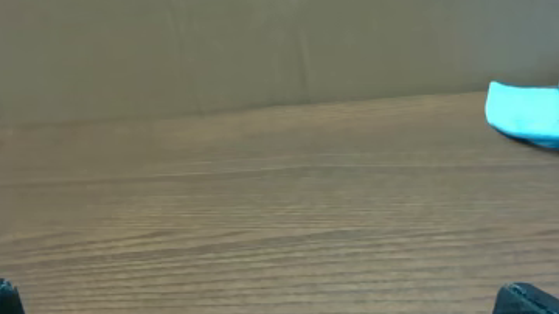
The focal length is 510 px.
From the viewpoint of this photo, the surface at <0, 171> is twenty-four inches away.
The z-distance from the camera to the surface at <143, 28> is twenty-five inches.
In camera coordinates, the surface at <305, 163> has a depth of twenty inches.
